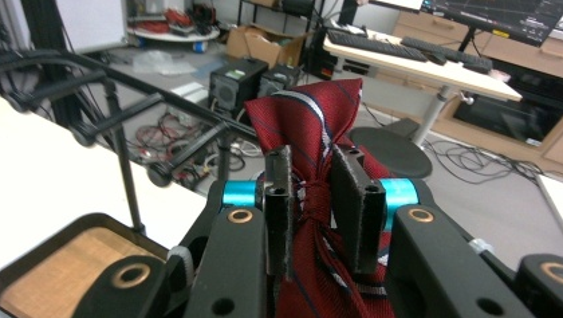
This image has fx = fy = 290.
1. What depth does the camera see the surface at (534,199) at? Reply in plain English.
The camera sees the surface at (534,199) at a depth of 1.8 m.
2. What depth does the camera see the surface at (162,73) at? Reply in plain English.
The camera sees the surface at (162,73) at a depth of 2.2 m.
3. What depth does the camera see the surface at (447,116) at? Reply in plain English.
The camera sees the surface at (447,116) at a depth of 2.2 m.
